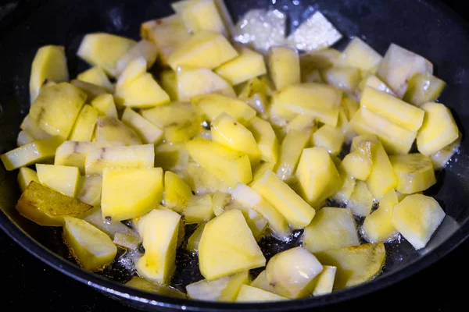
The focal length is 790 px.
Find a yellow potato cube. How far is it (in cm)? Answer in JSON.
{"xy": [159, 245], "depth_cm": 38.3}
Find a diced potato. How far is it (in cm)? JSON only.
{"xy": [48, 205], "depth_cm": 39.7}
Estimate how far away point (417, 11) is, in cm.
47.9
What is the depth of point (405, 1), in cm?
48.4
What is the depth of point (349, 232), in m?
0.408
